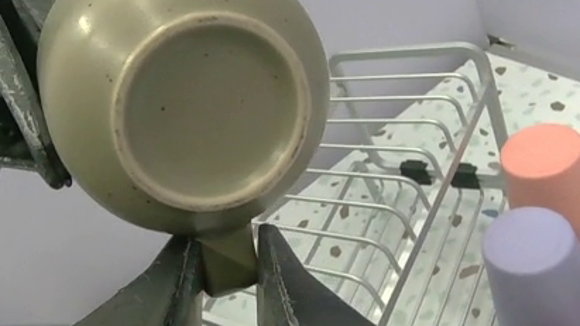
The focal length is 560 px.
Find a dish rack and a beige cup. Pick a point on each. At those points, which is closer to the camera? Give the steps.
Dish rack: pixel (383, 194), depth: about 72.9 cm
Beige cup: pixel (185, 64), depth: about 10.7 cm
Comparison: 10.7 < 72.9
Closer to the camera: beige cup
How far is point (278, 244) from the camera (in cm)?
12.4
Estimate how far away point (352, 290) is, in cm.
64.4
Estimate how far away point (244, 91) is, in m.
0.111
